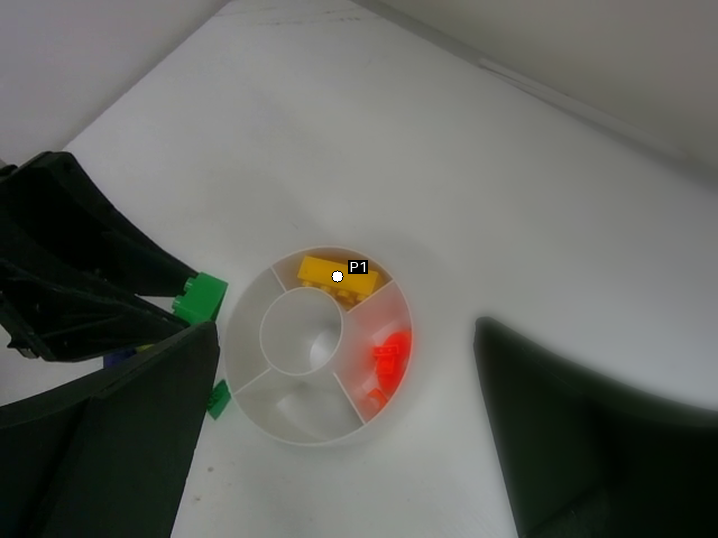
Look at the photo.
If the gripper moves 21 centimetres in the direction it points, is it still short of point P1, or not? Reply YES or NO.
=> NO
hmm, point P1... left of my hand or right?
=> left
